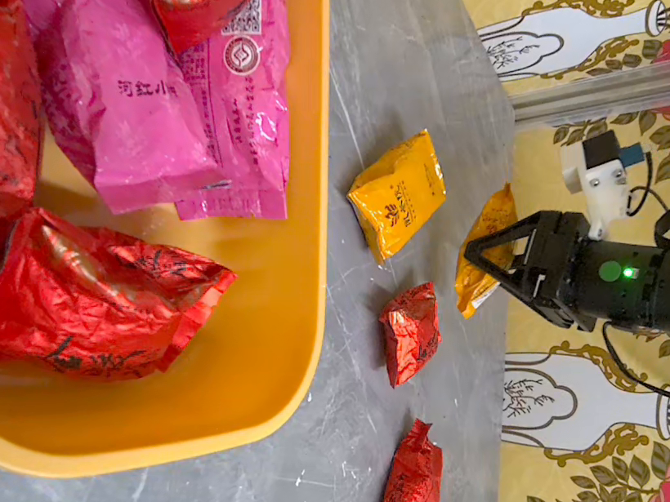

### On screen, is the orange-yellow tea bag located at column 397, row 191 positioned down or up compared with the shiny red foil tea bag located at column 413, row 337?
up

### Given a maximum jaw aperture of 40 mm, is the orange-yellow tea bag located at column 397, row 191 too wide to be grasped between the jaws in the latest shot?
Yes

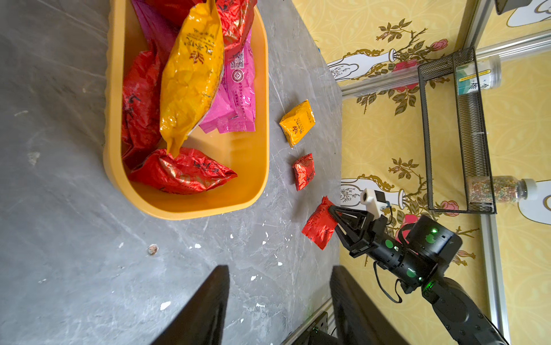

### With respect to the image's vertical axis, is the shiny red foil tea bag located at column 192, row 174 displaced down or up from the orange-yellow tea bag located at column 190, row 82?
down

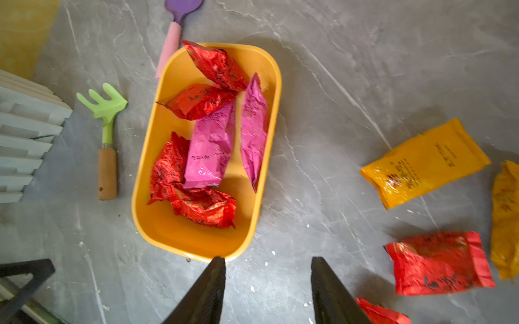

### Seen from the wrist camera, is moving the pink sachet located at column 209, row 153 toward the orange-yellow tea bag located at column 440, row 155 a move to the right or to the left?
right

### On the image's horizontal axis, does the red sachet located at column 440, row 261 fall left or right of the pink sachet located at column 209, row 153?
right

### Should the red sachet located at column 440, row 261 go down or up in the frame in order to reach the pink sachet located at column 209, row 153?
up

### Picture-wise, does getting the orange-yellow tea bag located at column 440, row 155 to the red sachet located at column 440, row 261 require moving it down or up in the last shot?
down

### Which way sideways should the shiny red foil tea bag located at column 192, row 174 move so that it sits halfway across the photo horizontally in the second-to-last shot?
right

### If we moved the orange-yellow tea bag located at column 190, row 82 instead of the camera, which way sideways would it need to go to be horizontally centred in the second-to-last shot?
right

